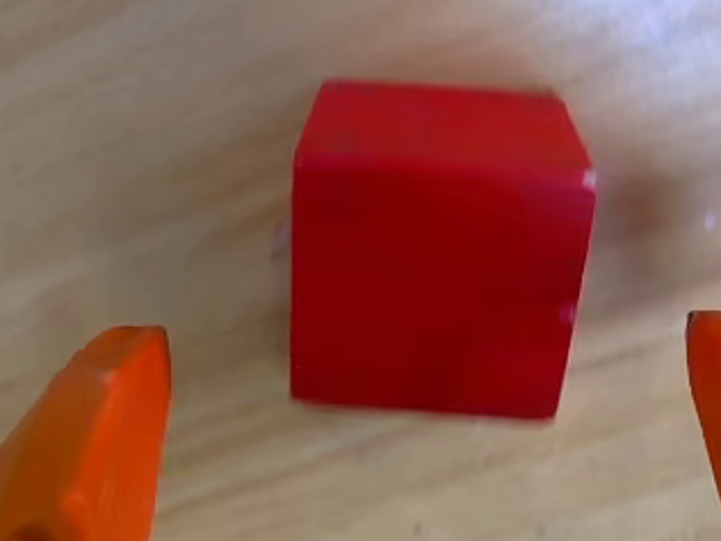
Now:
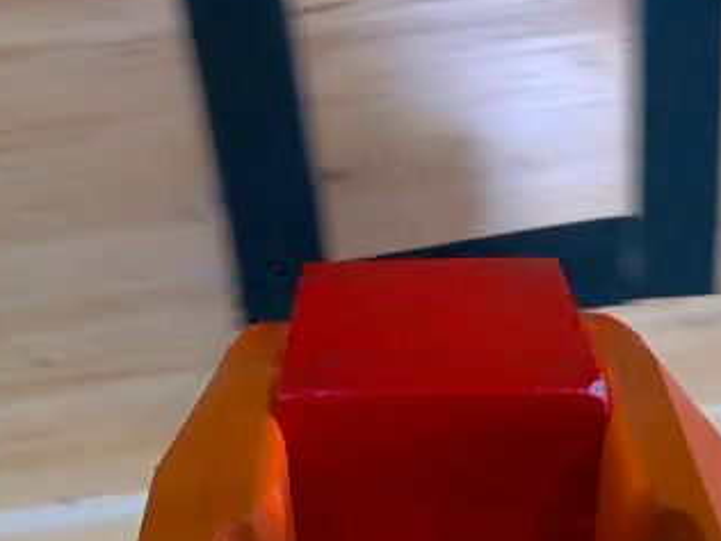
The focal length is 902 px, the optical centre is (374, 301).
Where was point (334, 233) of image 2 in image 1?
out of view
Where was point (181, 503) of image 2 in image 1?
on the gripper
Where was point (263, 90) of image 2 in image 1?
out of view
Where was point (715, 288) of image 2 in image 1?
out of view
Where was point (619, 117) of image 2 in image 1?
out of view
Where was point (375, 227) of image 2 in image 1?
out of view
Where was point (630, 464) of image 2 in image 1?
on the gripper
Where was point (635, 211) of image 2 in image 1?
out of view
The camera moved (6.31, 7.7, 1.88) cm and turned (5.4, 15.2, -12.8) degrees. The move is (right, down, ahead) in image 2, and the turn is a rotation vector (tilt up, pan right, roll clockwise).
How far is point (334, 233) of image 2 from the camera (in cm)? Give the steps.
Match in image 1: out of view, so can't triangulate
Depth by eye ~ 17.9 cm
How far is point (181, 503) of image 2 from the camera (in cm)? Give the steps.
Match in image 1: it moves with the camera, so can't triangulate
Depth by eye ~ 10.0 cm
